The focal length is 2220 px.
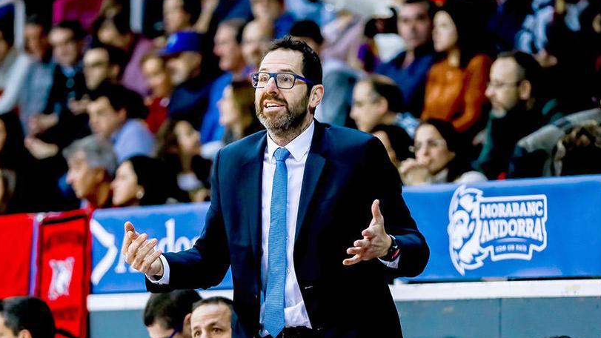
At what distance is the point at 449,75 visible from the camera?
1438 centimetres

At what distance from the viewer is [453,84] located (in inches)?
562

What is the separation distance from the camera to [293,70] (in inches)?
283

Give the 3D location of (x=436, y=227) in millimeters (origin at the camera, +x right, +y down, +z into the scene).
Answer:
(626, 272, 10240)

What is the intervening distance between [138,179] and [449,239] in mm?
5314

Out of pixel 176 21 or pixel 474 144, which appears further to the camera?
pixel 176 21

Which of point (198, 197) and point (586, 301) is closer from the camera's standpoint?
point (586, 301)

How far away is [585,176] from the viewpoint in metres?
9.45

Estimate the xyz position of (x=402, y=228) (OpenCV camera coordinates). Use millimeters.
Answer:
(333, 194, 7225)

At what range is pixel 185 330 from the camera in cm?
1144

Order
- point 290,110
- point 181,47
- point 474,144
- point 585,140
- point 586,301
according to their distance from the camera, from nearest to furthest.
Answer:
point 290,110 < point 586,301 < point 585,140 < point 474,144 < point 181,47

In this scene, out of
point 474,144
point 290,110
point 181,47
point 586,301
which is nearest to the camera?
point 290,110

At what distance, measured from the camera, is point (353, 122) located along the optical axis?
1514cm

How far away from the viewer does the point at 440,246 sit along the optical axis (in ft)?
33.5

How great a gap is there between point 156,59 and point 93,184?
1.91 metres

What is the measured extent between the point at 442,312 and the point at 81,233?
3855mm

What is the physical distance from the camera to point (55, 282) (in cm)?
1347

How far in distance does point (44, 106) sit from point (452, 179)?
279 inches

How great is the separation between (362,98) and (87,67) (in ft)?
16.2

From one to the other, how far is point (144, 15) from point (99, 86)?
192 cm

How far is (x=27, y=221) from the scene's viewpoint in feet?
45.6

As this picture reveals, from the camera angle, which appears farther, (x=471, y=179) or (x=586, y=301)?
(x=471, y=179)

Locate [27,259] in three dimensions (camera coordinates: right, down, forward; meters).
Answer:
(-1.71, 0.56, 13.86)
